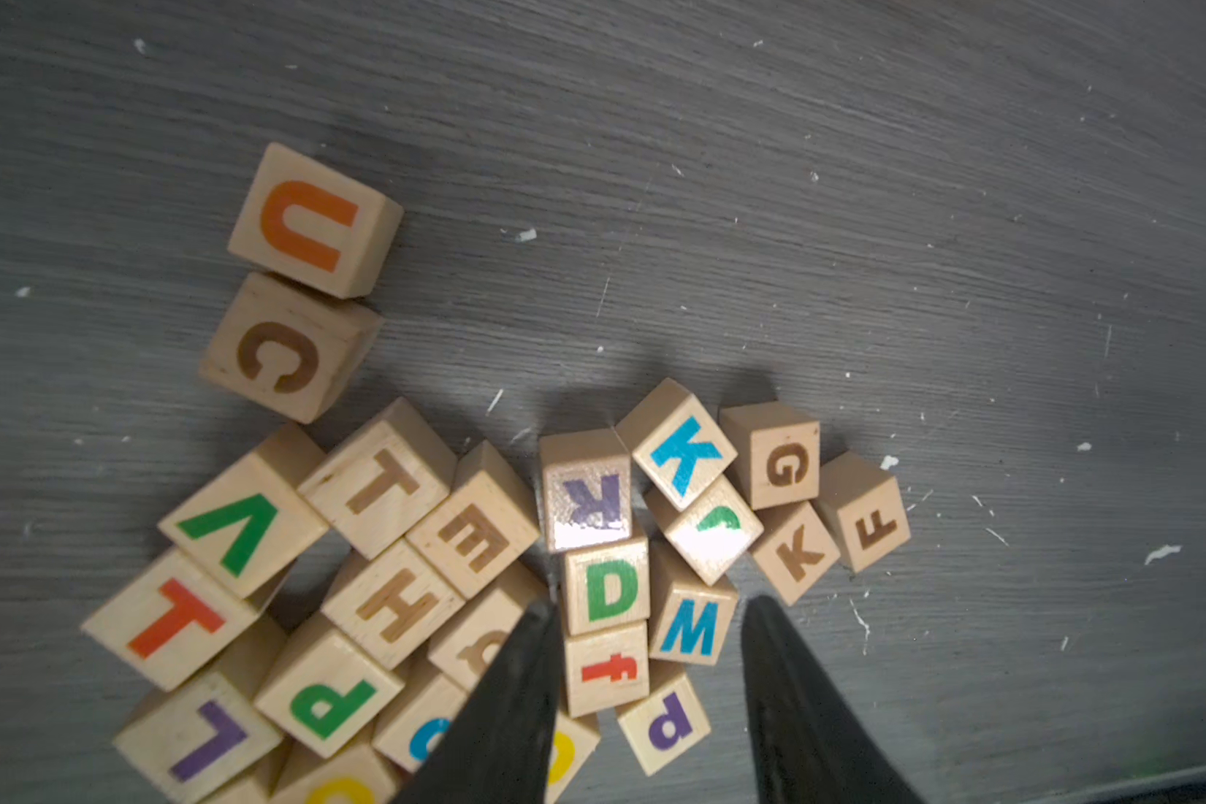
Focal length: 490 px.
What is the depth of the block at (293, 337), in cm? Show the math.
Actual size ≈ 3.1 cm
Endpoints: (263, 404), (314, 293)
Apparent size = √((314 - 263)² + (404 - 293)²) = 122 px
Distance = focal length · actual size / apparent size = 490 · 3.1 / 122 = 12.5 cm
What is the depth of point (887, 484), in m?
0.198
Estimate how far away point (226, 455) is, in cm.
15.6
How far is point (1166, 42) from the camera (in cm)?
25.6
